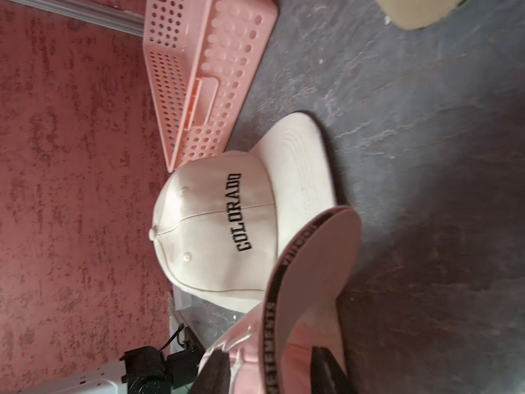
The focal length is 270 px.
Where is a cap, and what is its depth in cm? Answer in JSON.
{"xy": [235, 202], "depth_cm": 29.3}
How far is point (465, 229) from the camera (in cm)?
15.5
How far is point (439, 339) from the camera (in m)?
0.17
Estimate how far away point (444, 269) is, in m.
0.17
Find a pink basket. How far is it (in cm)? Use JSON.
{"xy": [209, 21], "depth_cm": 26.1}
